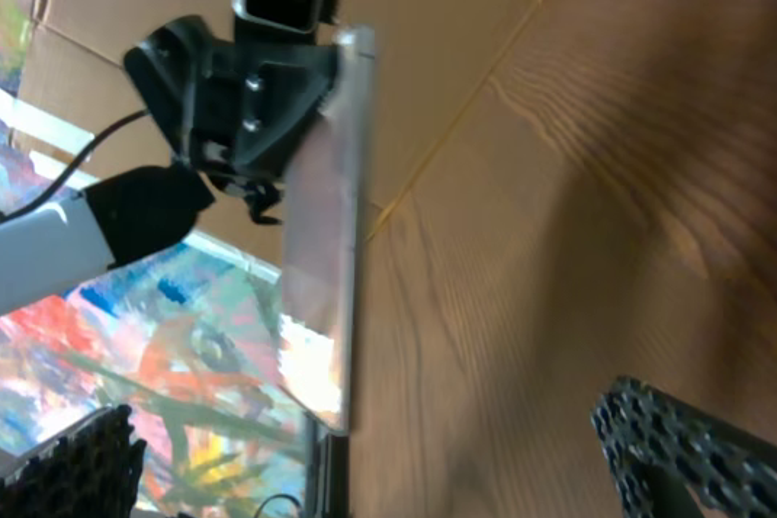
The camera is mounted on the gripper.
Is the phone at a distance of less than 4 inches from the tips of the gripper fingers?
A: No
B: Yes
A
